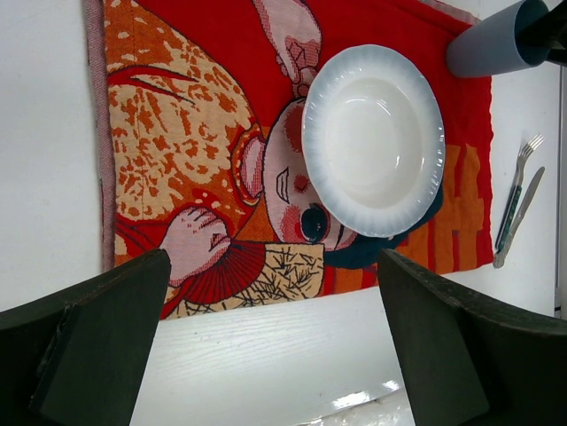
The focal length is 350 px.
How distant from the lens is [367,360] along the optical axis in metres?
0.435

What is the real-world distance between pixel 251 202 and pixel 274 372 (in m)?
0.183

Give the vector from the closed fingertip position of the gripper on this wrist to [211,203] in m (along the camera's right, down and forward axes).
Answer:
(-0.064, -0.030, 0.176)

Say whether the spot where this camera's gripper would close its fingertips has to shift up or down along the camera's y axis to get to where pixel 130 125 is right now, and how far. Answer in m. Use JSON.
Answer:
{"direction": "up", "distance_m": 0.093}

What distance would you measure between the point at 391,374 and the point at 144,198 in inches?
14.93

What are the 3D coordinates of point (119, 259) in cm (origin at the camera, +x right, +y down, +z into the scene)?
(-13.6, 3.4, 28.2)

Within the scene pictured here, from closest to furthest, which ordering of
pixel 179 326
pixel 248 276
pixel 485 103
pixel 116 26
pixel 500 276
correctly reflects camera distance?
pixel 116 26 → pixel 179 326 → pixel 248 276 → pixel 485 103 → pixel 500 276

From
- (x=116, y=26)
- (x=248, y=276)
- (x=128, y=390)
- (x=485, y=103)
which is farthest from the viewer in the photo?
(x=485, y=103)

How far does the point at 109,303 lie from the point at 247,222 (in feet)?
0.803

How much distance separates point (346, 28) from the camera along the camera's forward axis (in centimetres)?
39.5

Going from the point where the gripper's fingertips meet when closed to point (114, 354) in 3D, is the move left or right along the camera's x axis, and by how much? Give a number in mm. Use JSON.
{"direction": "left", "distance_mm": 45}

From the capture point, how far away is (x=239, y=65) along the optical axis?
33.5 centimetres

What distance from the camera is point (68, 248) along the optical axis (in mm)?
276

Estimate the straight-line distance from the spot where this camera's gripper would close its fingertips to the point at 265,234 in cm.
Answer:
20.4

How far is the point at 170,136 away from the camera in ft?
0.998

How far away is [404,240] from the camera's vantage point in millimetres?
448

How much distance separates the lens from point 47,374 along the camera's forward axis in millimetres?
74

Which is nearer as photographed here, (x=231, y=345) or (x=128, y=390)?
(x=128, y=390)

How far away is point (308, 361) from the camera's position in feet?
1.284

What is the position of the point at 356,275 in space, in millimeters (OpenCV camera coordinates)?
(83, 67, 407)

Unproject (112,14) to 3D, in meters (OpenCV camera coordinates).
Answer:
(-0.140, -0.164, 0.278)

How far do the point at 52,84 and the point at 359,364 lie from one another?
16.79 inches

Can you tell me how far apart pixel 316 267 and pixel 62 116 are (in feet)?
0.893

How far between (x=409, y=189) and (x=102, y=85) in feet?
1.108

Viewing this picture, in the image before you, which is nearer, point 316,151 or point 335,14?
point 316,151

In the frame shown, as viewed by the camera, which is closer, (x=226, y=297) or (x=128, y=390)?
(x=128, y=390)

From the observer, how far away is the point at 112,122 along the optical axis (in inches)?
11.04
